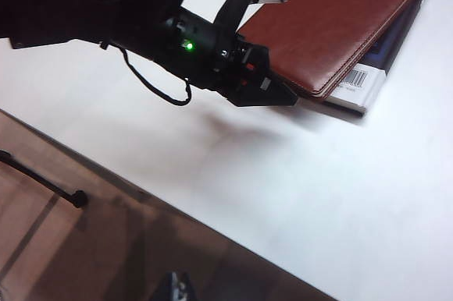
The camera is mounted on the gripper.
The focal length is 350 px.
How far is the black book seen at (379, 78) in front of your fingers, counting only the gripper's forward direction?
32.1 cm along the approach axis.

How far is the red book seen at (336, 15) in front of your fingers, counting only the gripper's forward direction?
38.6 cm along the approach axis.

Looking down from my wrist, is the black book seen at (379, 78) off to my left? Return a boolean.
False

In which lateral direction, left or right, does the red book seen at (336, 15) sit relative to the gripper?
Right, I think.

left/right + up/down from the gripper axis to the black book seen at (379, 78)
The gripper should go 19.7 cm to the right and 7.5 cm down.

